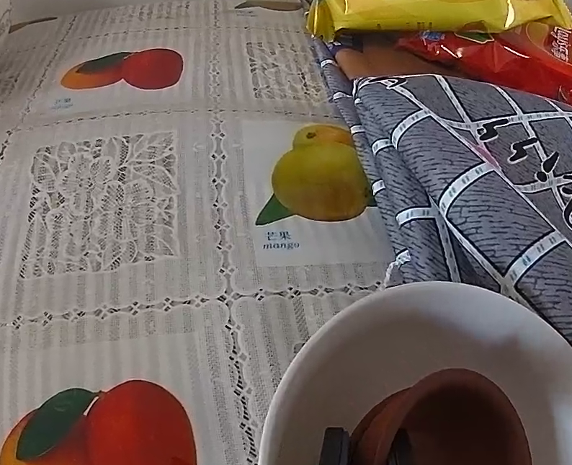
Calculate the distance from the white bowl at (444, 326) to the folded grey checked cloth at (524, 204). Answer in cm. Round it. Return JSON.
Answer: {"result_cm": 7}
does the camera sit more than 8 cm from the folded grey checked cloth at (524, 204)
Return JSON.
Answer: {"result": true}
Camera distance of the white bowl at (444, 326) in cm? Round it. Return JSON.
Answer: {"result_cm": 13}
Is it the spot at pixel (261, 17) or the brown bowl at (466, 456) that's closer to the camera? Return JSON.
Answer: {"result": "brown bowl at (466, 456)"}
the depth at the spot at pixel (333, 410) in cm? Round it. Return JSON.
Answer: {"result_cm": 12}
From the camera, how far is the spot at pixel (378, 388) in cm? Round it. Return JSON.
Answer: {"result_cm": 13}
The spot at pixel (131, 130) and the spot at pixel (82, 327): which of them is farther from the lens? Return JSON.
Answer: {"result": "spot at pixel (131, 130)"}
